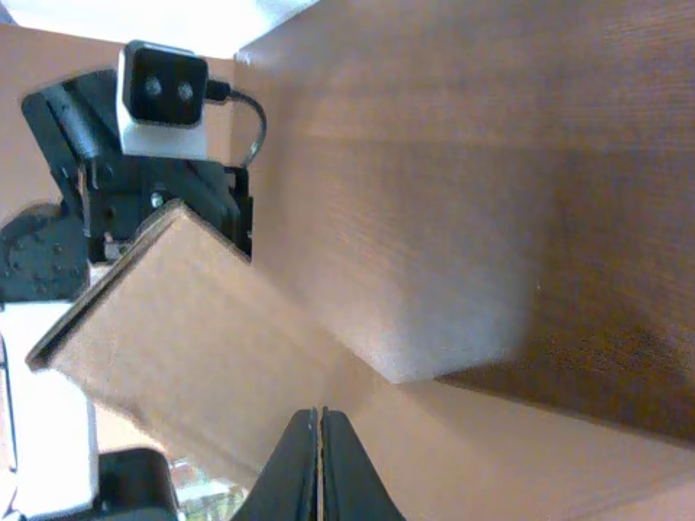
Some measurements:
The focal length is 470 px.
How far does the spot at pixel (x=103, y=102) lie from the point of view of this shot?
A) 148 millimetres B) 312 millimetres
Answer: B) 312 millimetres
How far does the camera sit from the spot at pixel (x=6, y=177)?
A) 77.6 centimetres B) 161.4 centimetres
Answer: A) 77.6 centimetres
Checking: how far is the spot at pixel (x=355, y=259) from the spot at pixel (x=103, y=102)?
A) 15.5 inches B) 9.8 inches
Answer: B) 9.8 inches
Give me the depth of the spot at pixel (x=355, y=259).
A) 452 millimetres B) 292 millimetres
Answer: A) 452 millimetres
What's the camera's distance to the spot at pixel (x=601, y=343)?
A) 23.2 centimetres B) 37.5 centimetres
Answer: A) 23.2 centimetres
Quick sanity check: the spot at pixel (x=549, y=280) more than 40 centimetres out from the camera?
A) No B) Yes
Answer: A) No
